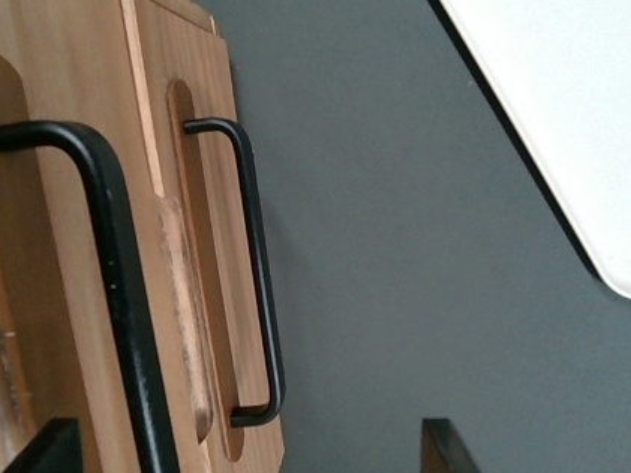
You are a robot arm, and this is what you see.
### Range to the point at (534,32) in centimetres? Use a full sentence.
The depth of the point at (534,32) is 38.2cm.

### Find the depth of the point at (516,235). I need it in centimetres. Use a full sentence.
Relative to the camera, the point at (516,235) sits at a depth of 41.2cm.

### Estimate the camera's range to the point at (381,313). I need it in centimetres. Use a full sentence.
The point at (381,313) has a depth from the camera of 43.6cm.

